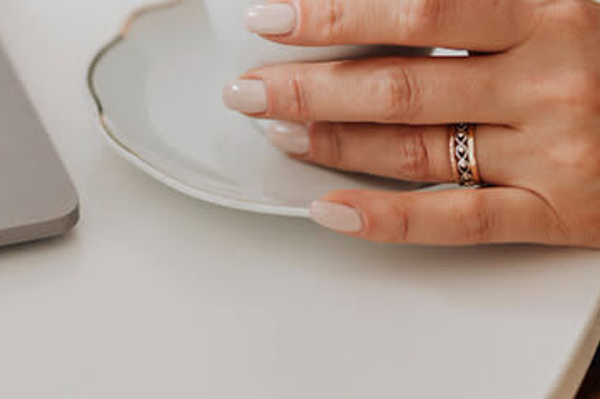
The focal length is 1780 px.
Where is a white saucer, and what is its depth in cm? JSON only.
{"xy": [194, 117], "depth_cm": 52.2}
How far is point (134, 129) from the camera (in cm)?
51.4
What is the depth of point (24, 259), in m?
0.485
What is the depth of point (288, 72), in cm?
49.1
